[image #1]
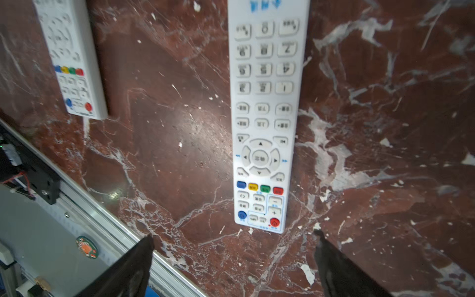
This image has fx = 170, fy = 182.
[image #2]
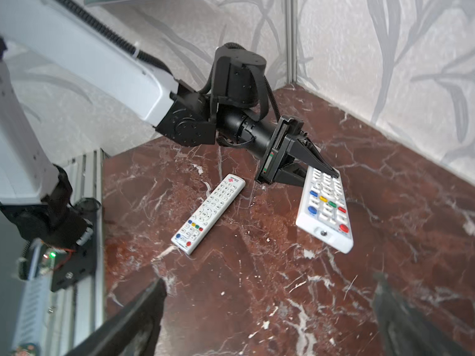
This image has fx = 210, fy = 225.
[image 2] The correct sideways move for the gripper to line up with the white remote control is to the right.
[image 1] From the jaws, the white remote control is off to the left as seen in the photo.
